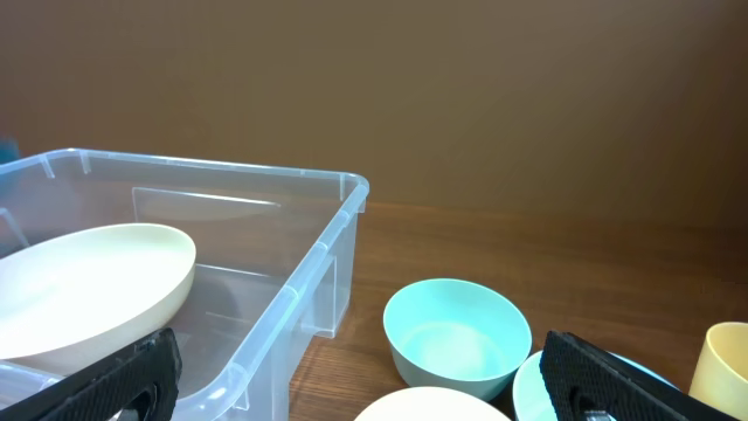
Query: Suppose the image is mirrored so that its top and bottom trade places. Is the white bowl @ [95, 285] then on the right or left side?
Result: Left.
Query: To move the white bowl @ [95, 285] farther from the middle of the picture, which way would it have to go, left or right?
Result: Left.
